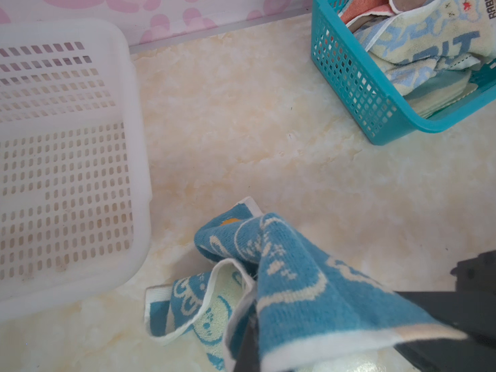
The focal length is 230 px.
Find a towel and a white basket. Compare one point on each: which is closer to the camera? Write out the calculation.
Towel: pixel (451, 34), depth: about 33.9 cm
White basket: pixel (49, 190), depth: about 28.3 cm
Depths: 28.3 < 33.9
Answer: white basket
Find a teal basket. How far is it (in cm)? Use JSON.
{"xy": [384, 115], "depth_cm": 29.1}
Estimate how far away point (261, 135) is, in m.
0.344
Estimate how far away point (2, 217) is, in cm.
27.0
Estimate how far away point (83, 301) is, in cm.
26.2
